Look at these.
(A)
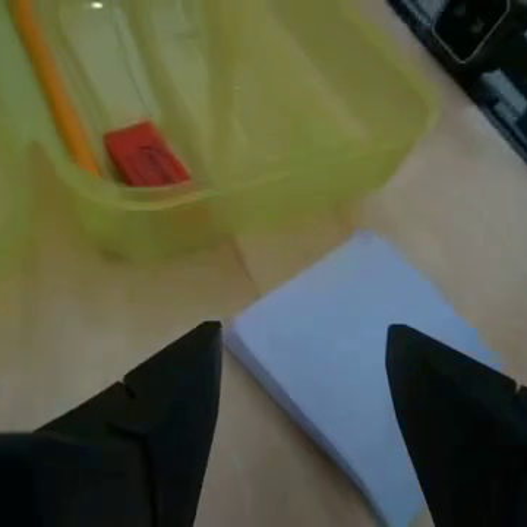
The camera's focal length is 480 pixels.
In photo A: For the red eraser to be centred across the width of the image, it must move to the right.
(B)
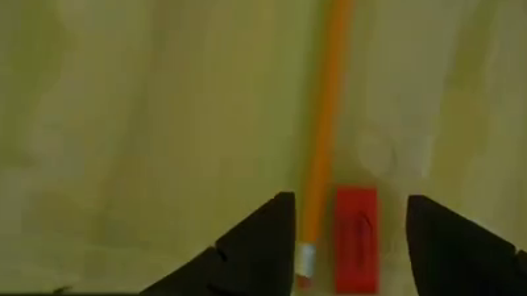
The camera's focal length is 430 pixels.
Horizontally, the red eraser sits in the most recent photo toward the right.
